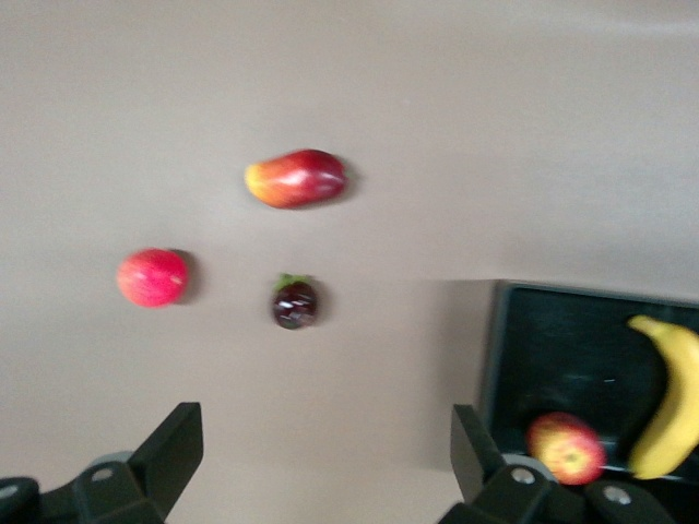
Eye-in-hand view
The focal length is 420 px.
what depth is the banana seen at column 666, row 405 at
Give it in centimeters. 48.1 cm or so.
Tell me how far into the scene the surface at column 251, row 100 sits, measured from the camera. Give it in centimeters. About 53.4 cm from the camera.
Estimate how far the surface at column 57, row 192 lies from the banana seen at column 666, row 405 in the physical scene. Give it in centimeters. 82.7 cm or so.
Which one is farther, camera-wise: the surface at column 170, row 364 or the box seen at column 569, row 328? The surface at column 170, row 364 is more distant.
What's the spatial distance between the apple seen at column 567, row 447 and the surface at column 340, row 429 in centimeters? Looks like 27.5 cm.
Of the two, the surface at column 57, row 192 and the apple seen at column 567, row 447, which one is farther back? The surface at column 57, row 192, it's more distant.
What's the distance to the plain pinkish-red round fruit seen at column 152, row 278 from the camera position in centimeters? Maybe 51.3 cm.
